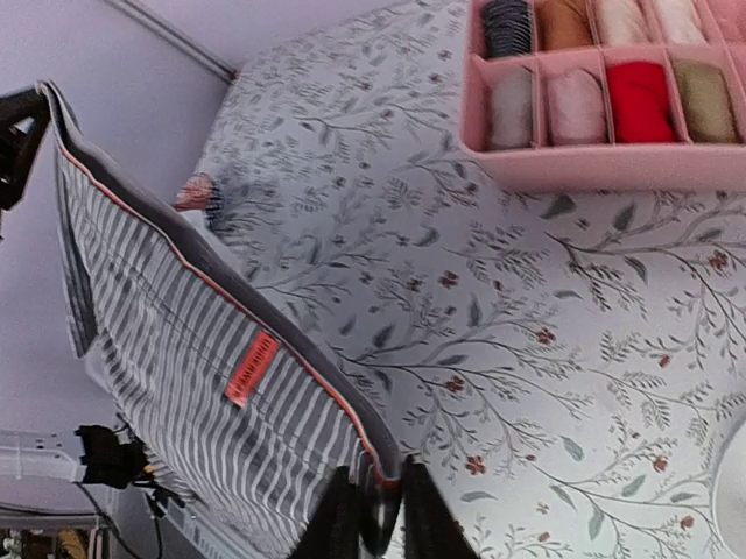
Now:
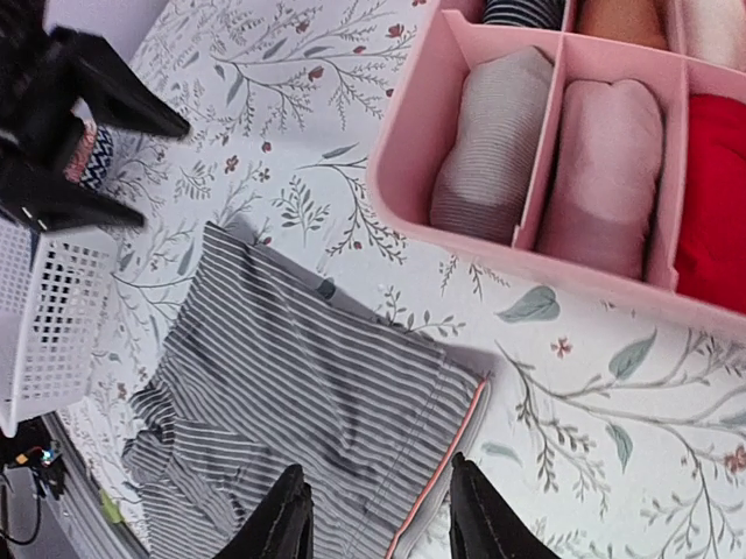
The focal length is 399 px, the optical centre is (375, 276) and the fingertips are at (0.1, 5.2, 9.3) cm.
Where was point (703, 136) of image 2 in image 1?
[618, 86]
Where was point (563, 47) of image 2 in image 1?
[538, 62]
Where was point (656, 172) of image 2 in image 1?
[601, 112]
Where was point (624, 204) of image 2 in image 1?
[586, 128]
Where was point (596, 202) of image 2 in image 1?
[572, 131]
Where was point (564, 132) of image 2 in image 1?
[548, 105]
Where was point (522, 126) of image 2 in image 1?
[525, 107]
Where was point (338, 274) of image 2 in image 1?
[438, 224]
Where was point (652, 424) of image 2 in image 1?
[653, 252]
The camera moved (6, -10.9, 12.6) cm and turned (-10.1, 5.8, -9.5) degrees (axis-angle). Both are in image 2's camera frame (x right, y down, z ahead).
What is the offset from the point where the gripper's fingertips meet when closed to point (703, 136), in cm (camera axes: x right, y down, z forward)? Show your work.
In image 1: (618, 86)
Lens distortion: too large to triangulate
Depth by eye ≈ 12.3 cm
Right of the camera ≈ 14.1 cm
Down from the camera ≈ -6.0 cm
Offset = (right, down, depth) − fingertips = (14.1, -6.0, 12.3) − (0.1, 5.2, 9.3) = (14.0, -11.2, 3.0) cm
Between the fingers? no
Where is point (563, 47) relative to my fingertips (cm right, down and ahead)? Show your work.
In image 1: (538, 62)
Lens distortion: too large to triangulate
Depth by eye ≈ 14.9 cm
Right of the camera ≈ 8.7 cm
Down from the camera ≈ -10.7 cm
Offset = (right, down, depth) − fingertips = (8.7, -10.7, 14.9) − (0.1, 5.2, 9.3) = (8.6, -15.9, 5.6) cm
Between the fingers? no
